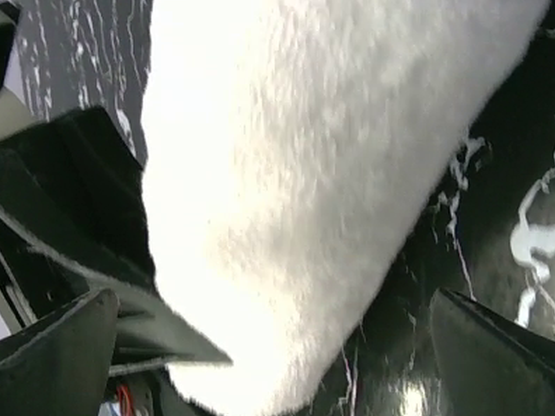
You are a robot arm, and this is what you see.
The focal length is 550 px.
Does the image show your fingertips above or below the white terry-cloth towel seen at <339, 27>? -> The fingertips appear below the white terry-cloth towel seen at <339, 27> in the image.
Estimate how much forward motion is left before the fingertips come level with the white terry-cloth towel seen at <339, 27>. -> 3.5 centimetres along the approach axis.
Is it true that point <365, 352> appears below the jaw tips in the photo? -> Yes.
